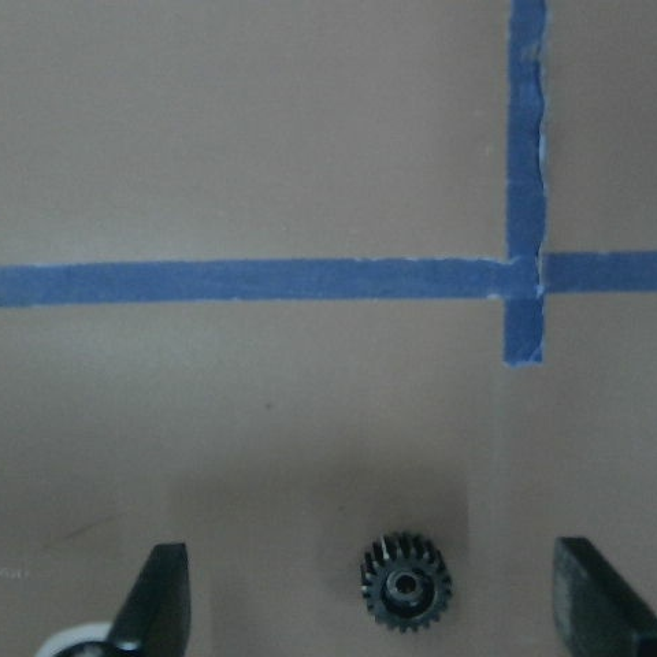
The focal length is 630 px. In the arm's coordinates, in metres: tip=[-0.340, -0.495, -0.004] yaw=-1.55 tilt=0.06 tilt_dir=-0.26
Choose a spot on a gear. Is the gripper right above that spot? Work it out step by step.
Gear: pixel (405, 578)
Spot straight below the gripper: (366, 558)
Gap right in the picture: about 0.010 m
Gap up in the picture: about -0.004 m
Picture right, in the arm's axes = (cos(yaw), sin(yaw)) = (cos(-1.55), sin(-1.55)) = (0.021, -1.000)
Picture up, in the arm's axes = (-sin(yaw), cos(yaw)) = (1.000, 0.021)
Move = gap right * picture right + gap up * picture up = 0.010 * (0.021, -1.000) + (-0.004) * (1.000, 0.021) = (-0.004, -0.010) m
New position = tip + move = (-0.340, -0.495) + (-0.004, -0.010) = (-0.344, -0.505) m
Distance to move = sqrt((-0.004)^2 + (-0.010)^2) = 0.011 m
Lined up (within 0.02 m)? 0.011 < 0.02, so yes
